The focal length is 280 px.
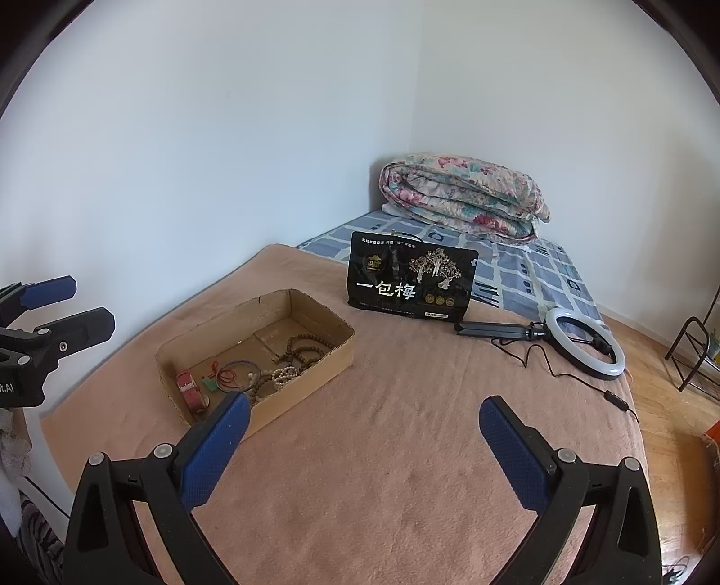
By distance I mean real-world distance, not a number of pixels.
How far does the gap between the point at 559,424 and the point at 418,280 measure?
1.191 feet

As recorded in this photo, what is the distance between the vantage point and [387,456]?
0.300 m

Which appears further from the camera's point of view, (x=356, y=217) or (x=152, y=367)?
(x=356, y=217)

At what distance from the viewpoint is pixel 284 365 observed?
39.8cm

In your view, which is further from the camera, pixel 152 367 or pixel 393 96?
pixel 393 96

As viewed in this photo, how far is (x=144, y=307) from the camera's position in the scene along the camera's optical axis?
1.400 feet

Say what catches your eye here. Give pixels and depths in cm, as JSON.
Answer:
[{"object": "black printed bag", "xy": [412, 279], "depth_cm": 51.2}, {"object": "red watch", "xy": [189, 389], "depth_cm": 27.8}, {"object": "open cardboard box", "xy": [335, 356], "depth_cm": 36.4}]

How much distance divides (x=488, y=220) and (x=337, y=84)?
79.9cm

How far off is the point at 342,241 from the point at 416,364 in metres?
0.571

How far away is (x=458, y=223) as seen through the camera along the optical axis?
110.1cm

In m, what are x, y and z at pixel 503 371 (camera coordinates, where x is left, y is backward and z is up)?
(-0.247, -0.431, -0.103)

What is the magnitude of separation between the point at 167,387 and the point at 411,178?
3.714 ft

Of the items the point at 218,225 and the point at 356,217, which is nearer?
the point at 218,225

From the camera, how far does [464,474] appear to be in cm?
27.8

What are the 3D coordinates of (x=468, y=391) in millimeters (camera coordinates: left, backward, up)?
(-164, -394, -122)

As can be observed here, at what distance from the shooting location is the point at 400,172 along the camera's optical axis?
1.071m

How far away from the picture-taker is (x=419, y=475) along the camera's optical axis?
279mm

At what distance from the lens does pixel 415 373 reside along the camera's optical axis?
1.375 feet
